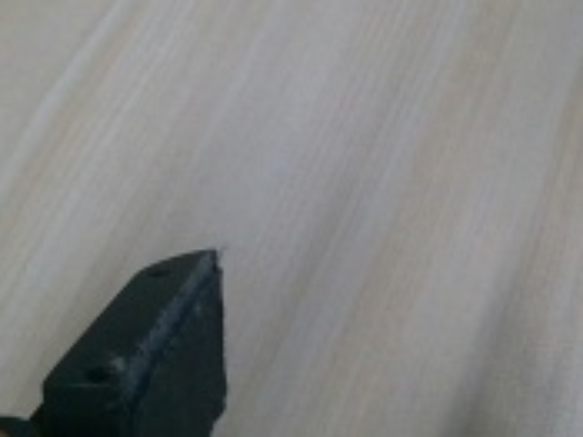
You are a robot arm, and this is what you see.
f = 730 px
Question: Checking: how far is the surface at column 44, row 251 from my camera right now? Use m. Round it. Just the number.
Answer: 0.17

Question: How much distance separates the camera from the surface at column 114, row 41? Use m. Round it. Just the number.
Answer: 0.20

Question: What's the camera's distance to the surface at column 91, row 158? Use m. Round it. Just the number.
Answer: 0.18

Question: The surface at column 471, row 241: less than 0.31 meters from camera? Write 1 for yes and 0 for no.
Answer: 1

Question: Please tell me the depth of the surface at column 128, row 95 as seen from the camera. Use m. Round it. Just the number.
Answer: 0.19

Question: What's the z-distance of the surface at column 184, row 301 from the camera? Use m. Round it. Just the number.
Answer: 0.09

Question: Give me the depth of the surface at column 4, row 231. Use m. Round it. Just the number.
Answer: 0.17

